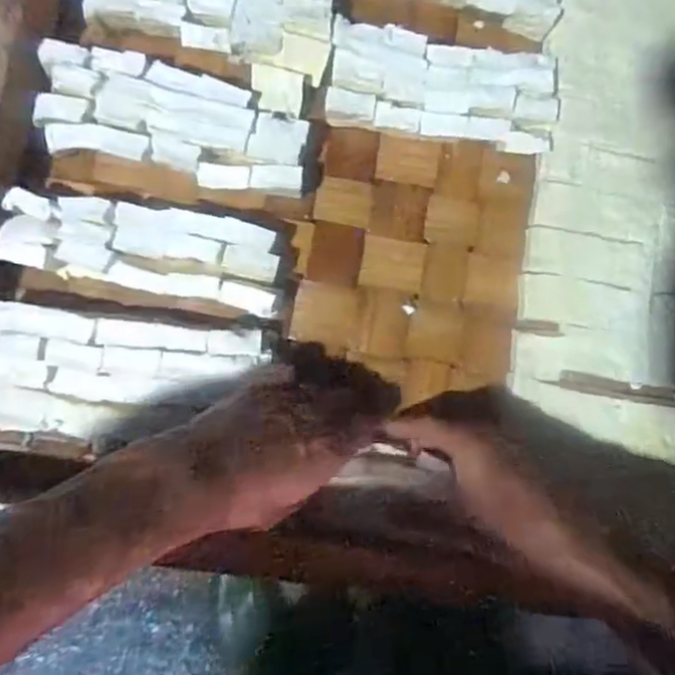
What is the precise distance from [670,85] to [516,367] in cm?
26.5

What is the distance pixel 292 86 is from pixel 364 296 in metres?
0.159

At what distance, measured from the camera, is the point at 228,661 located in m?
1.057

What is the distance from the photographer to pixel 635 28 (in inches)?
19.44

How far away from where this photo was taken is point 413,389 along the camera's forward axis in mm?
472

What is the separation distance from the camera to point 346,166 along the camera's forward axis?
48.1cm

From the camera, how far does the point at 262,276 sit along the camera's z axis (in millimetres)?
446

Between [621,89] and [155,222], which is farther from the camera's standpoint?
[621,89]

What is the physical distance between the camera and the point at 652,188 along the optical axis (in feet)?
1.590

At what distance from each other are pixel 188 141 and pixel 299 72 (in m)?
0.096

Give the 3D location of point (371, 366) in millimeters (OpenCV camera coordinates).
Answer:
(26, 19, 475)

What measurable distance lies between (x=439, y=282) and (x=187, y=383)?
0.191 meters

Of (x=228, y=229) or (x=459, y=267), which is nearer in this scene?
(x=228, y=229)

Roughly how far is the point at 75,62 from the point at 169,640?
0.921m

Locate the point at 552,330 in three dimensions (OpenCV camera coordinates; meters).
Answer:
(0.162, -0.006, 0.474)

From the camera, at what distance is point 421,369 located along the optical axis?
0.476 metres

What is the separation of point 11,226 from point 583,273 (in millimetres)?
393

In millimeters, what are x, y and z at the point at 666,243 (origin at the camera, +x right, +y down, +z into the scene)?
(256, -74, 480)

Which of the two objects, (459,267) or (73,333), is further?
(459,267)

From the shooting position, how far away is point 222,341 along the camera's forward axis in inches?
17.43

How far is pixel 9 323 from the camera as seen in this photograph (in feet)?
1.408
